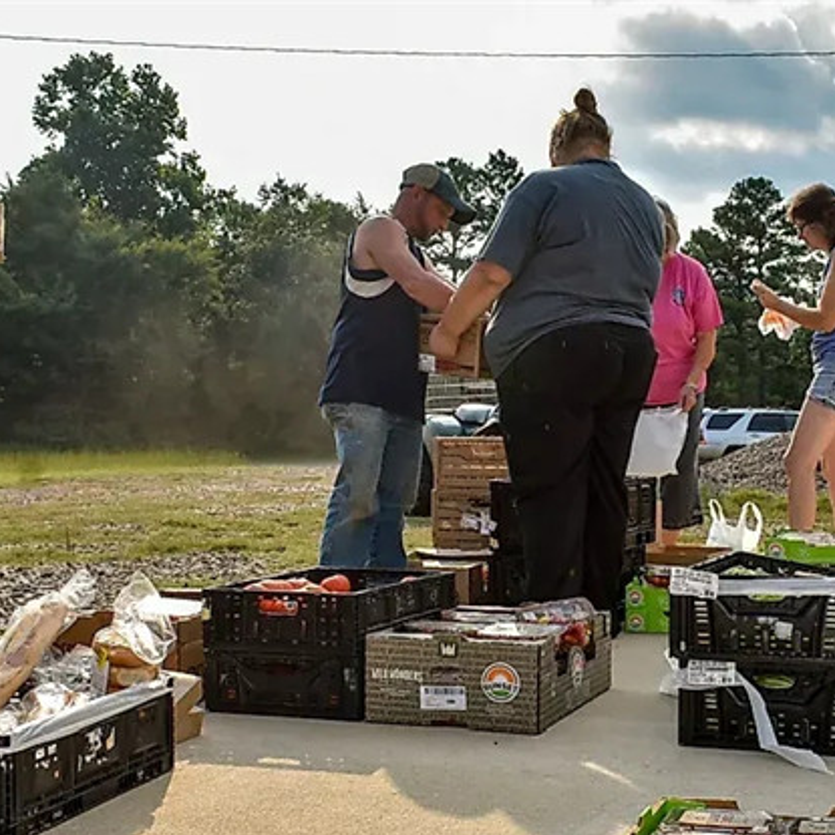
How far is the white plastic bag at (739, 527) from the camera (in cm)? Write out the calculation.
Opposite edges: (708, 525), (764, 525)
Actual span ≈ 27.6 cm
Span in the image = 764 − 708 = 56 px
Focal length ≈ 1480 px
Depth = focal length × actual span / span in the image = 1480 × 27.6 / 56 = 729.4 cm
